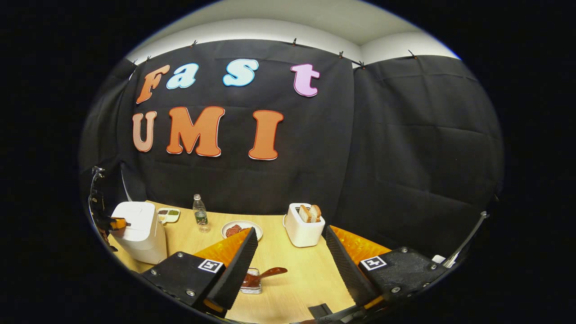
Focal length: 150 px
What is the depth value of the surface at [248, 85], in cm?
The surface at [248, 85] sits about 63.9 centimeters away.

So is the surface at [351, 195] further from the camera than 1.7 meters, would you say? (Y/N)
N

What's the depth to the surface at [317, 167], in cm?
Around 84.3 centimeters.

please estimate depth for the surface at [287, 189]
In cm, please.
About 83.5 centimeters.

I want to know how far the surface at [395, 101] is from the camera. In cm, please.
55.1 centimeters or so.

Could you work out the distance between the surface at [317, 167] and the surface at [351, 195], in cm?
Around 29.4 centimeters, point to point.

